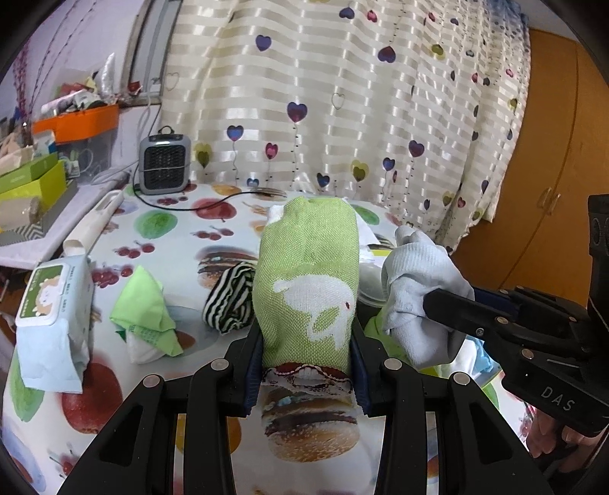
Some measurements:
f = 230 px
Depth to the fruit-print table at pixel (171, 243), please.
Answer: Looks like 0.325 metres.
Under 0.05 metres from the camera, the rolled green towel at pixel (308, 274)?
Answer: No
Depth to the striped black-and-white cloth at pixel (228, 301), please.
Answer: That's 0.238 metres.
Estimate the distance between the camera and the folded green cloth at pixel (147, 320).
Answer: Depth: 0.186 metres.
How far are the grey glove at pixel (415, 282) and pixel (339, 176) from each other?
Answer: Just about 0.680 metres.
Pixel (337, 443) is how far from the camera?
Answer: The depth is 0.165 metres.
